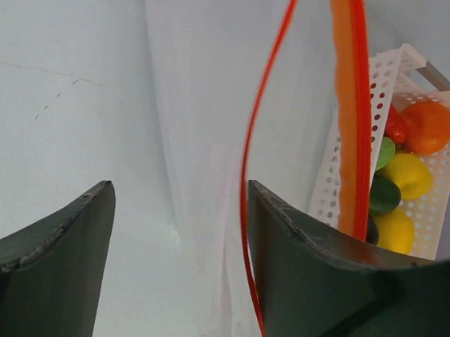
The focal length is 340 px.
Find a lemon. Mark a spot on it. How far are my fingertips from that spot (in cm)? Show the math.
Where the fingertips would meet: pixel (177, 190), depth ~ 14.9 cm
Lemon: pixel (405, 170), depth ~ 50.8 cm
Ahead = object depth - fingertip depth = 50.8 - 14.9 = 35.9 cm
Right of the fingertips ~ 33.6 cm
Down from the fingertips ~ 1.7 cm
Straight-line distance = sqrt(ahead**2 + right**2 + down**2) = sqrt(35.9**2 + 33.6**2 + 1.7**2) = 49.2 cm
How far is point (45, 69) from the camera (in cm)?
29.6
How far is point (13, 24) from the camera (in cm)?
28.1
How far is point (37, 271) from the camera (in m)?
0.07
